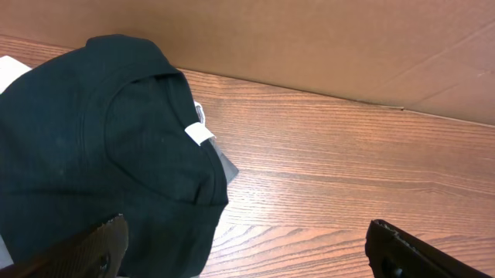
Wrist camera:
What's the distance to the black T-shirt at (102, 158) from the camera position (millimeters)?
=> I'd say 251 mm.
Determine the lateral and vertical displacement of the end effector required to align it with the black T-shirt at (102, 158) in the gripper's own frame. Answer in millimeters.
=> Move the gripper 146 mm to the left and 55 mm down.
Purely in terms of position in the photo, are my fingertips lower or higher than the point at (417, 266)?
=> In the photo, the fingertips appear higher than the point at (417, 266).
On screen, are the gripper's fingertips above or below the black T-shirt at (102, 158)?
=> In the image, the gripper's fingertips are below the black T-shirt at (102, 158).
